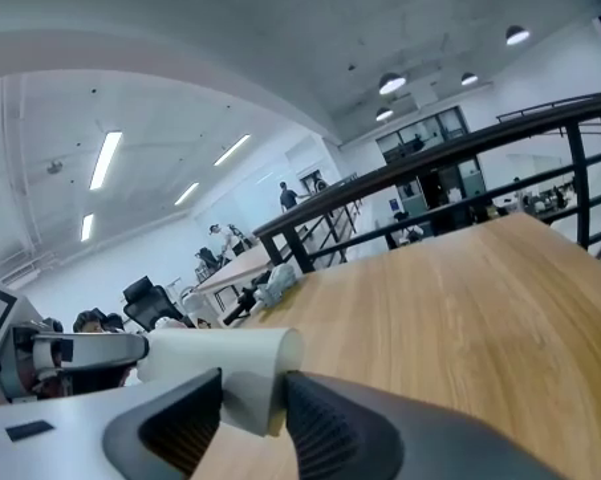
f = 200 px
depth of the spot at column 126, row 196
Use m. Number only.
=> 4.19
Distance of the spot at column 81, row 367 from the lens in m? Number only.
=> 0.08
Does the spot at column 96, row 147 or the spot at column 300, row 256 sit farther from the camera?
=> spot at column 96, row 147
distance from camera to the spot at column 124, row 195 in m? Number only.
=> 4.05
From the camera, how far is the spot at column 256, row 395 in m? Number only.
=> 0.09
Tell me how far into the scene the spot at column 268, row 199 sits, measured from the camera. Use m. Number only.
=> 5.52
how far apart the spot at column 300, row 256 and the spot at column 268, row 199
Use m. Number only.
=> 4.74
